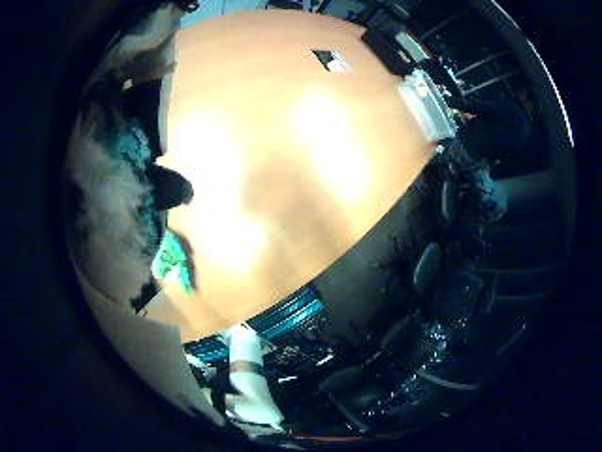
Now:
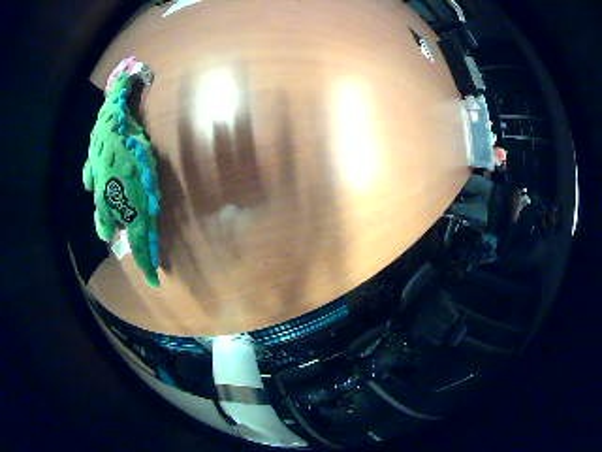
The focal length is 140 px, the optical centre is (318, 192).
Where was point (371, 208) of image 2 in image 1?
[293, 229]
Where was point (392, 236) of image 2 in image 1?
[325, 241]
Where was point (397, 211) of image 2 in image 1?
[322, 224]
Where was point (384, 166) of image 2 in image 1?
[294, 200]
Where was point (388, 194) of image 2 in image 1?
[305, 216]
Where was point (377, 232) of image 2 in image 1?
[306, 242]
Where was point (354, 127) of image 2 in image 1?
[262, 187]
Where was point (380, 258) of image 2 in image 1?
[322, 259]
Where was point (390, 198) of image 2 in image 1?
[309, 218]
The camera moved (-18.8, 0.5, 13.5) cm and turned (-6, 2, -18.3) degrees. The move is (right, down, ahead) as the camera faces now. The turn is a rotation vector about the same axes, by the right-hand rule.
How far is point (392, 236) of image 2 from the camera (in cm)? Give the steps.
In image 1: (325, 241)
Lens distortion: too large to triangulate
Depth by eye ~ 26.6 cm
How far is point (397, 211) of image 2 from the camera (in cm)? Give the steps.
In image 1: (322, 224)
Lens distortion: too large to triangulate
Depth by eye ~ 26.3 cm
